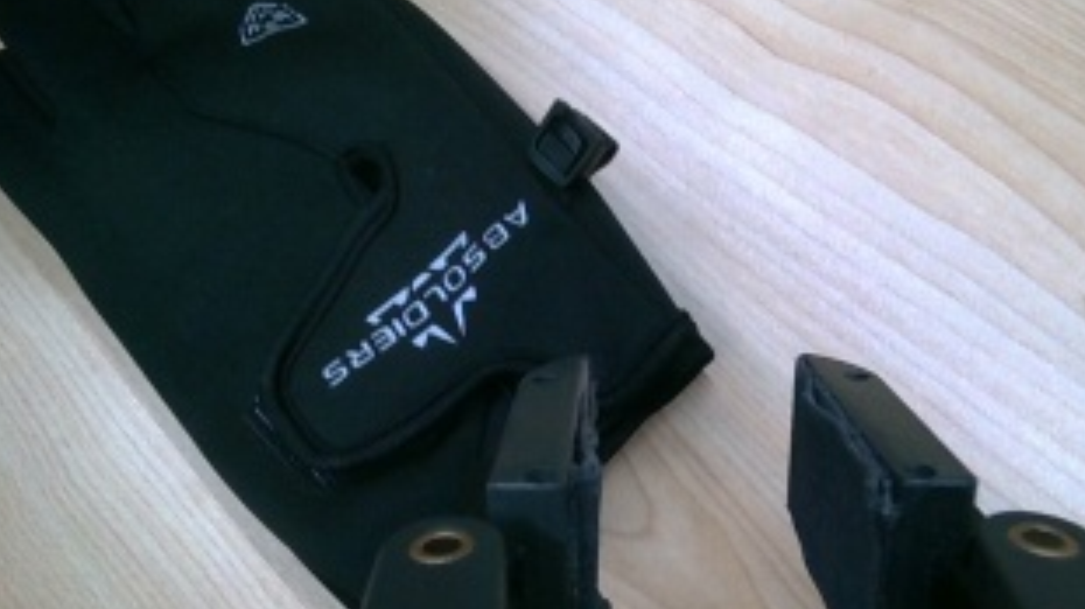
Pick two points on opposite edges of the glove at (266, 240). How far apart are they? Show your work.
Physical span: about 9.6 cm
Edge pixels: (127, 348), (485, 73)
Span in pixels = sqrt((485 - 127)^2 + (348 - 73)^2) = 451 px
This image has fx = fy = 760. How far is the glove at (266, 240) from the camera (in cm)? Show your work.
Depth = focal length * physical span / span in pixels = 760 * 9.6 / 451 = 16.2 cm
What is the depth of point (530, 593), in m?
0.072
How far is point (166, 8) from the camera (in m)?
0.180
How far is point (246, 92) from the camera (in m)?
0.169
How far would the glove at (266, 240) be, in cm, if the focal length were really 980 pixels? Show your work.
Depth = focal length * physical span / span in pixels = 980 * 9.6 / 451 = 20.9 cm
